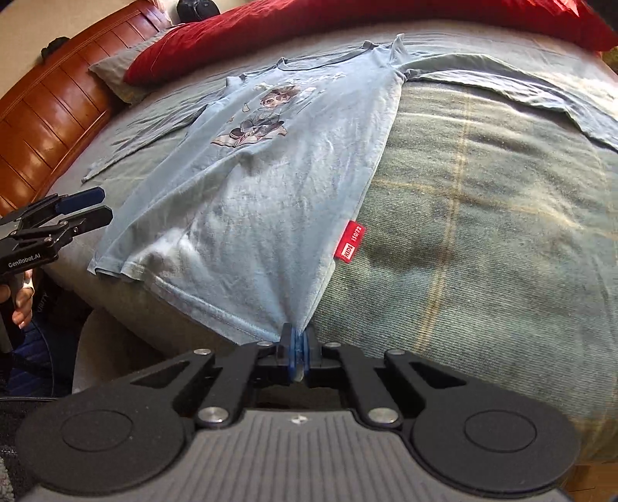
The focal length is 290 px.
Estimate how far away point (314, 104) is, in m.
0.319
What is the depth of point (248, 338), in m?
0.174
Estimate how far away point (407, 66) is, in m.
0.296
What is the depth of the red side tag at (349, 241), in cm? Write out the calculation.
Real size ≈ 3.1 cm
Edges: (340, 260), (359, 223)
Size in pixels = sqrt((359 - 340)^2 + (260 - 223)^2) = 42 px
Depth = focal length * real size / size in pixels = 290 * 3.1 / 42 = 21.4 cm
